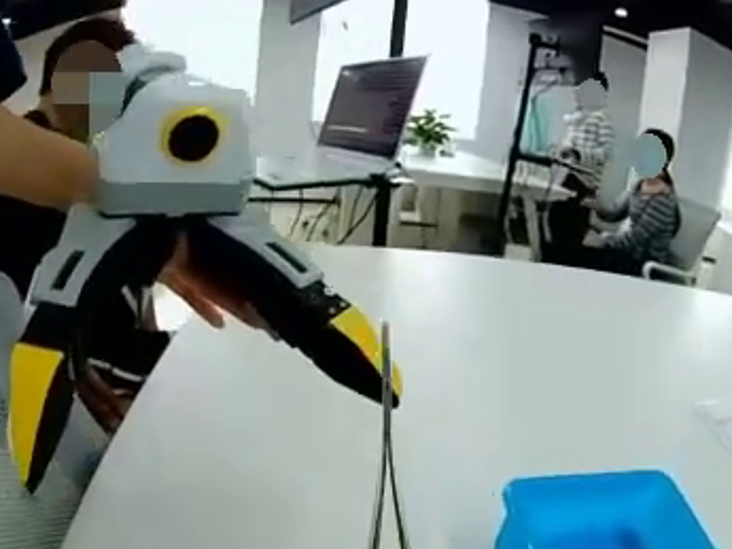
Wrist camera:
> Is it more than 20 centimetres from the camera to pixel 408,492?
Yes.
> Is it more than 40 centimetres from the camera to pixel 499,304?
Yes.
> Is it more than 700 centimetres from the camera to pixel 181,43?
No.
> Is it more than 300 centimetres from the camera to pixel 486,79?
Yes.
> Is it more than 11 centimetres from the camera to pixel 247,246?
Yes.
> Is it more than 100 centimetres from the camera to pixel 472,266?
No.
